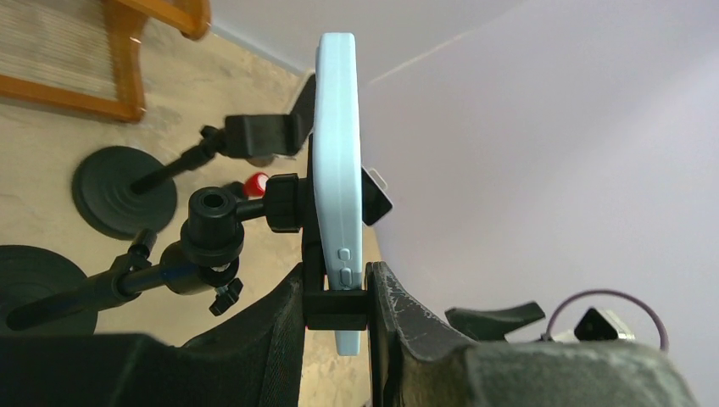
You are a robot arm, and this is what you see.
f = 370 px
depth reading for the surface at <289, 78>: 0.789 meters
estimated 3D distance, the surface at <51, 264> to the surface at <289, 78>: 0.605 meters
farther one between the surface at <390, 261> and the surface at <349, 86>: the surface at <390, 261>
